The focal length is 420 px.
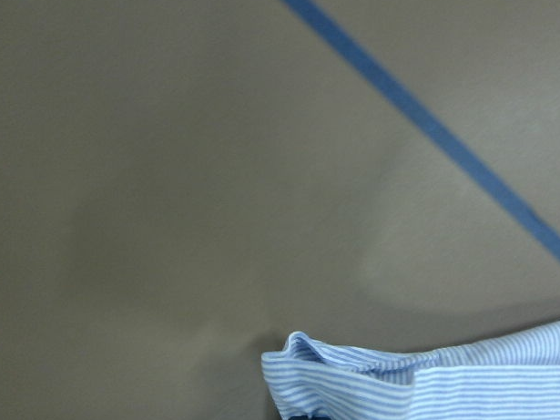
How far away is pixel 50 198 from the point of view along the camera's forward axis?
17.0 centimetres

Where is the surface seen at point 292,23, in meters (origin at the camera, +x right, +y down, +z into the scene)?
(0.006, -0.083, 0.190)

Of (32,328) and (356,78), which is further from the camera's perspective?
(356,78)

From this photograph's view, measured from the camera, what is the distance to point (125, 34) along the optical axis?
0.177 metres

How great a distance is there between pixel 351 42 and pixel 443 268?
113 mm

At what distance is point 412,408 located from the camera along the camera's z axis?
17.1 cm

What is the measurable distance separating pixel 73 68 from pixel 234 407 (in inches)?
6.15

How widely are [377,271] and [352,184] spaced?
4.1 cm

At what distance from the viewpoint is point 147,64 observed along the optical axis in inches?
7.03

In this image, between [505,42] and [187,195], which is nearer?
[187,195]

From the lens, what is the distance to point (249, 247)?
0.601 feet

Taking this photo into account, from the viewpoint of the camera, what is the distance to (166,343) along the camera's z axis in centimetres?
17.6

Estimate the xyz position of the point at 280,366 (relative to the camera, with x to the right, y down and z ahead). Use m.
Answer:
(0.000, 0.062, 0.167)

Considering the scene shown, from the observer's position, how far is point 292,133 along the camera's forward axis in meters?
0.188

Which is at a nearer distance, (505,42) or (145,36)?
(145,36)

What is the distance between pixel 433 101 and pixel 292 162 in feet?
0.242

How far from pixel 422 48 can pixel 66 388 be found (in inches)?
8.41

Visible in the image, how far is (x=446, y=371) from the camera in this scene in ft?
0.592

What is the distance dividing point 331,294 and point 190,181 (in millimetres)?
79

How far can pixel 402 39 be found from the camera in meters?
0.197

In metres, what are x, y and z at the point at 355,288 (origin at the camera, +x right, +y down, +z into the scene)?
(0.034, 0.035, 0.191)
